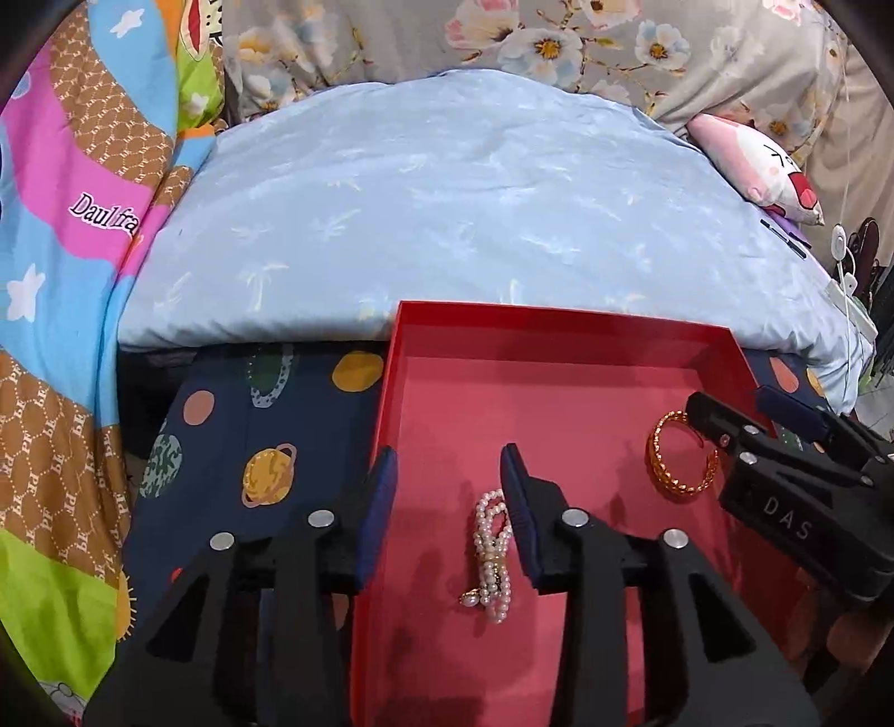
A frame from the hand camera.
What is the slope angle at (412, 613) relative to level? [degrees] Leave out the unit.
2
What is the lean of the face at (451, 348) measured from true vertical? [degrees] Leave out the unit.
5
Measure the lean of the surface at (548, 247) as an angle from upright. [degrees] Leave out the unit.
87
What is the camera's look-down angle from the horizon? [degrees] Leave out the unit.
53
